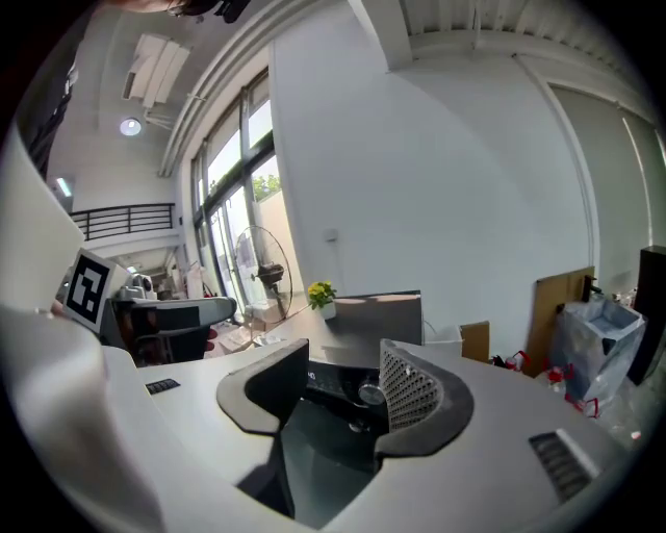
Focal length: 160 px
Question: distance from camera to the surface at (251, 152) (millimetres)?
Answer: 1735 mm

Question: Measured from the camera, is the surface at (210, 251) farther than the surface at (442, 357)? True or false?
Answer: True

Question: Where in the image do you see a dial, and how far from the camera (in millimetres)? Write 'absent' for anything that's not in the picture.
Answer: (369, 391), 288 mm

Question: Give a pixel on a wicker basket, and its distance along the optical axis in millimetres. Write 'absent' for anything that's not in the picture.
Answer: absent

